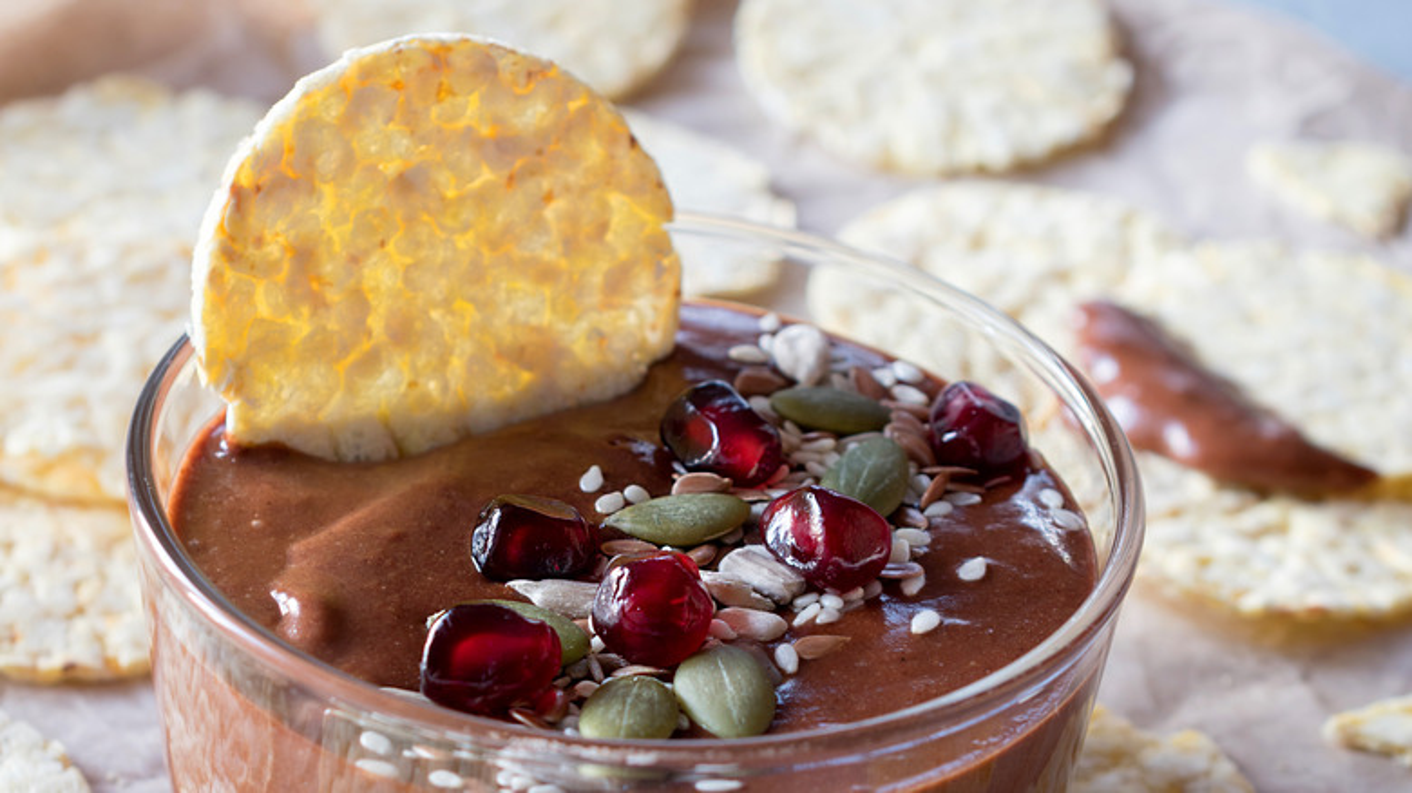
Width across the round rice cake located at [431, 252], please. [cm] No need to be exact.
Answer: 5 centimeters
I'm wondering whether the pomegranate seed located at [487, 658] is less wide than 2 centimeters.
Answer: yes
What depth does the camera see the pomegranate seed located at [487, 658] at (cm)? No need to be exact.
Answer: 18 centimeters
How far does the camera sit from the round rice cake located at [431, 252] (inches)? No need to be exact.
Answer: 9 inches
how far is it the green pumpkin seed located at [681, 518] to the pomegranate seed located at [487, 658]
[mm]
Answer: 30 millimeters
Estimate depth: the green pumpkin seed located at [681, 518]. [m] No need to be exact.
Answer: 0.21 meters
